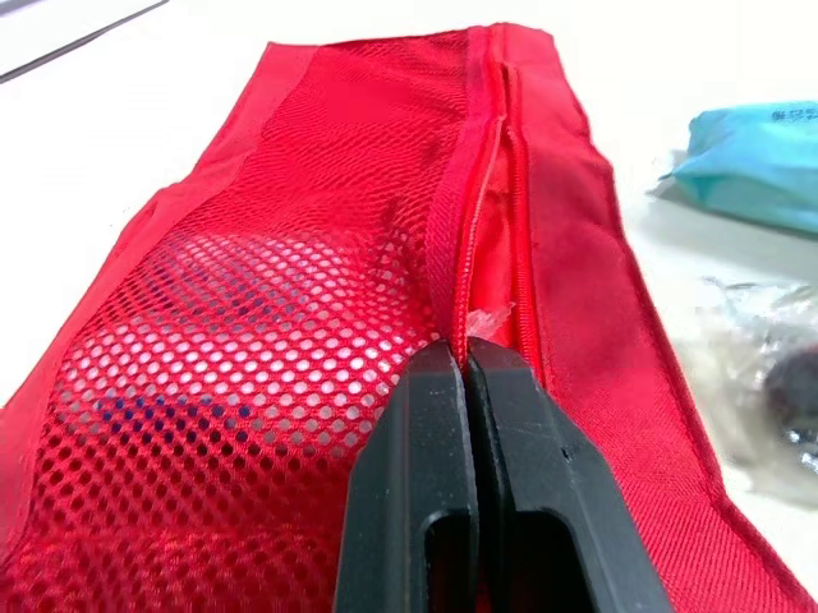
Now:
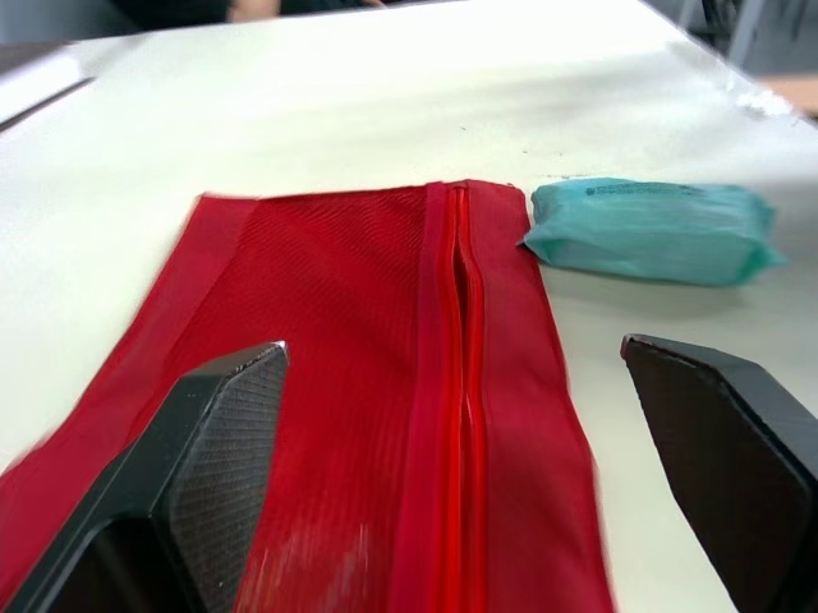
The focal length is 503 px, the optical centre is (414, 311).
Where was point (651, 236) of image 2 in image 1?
out of view
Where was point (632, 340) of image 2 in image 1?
on the gripper
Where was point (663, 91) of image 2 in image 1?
out of view
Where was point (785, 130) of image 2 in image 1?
out of view
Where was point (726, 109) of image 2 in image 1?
out of view
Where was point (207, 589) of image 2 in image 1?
on the gripper
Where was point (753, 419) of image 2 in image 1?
on the gripper
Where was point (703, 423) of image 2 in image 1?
on the gripper
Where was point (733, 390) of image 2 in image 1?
on the gripper
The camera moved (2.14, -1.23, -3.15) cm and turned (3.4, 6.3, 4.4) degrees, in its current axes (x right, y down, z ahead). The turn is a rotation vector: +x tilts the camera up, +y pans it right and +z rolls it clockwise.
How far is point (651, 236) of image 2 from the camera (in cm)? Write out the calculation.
Same point in image 1: out of view, so can't triangulate
Estimated depth ≈ 20.1 cm
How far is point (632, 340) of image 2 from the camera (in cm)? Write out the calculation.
Same point in image 1: it moves with the camera, so can't triangulate
Estimated depth ≈ 9.9 cm
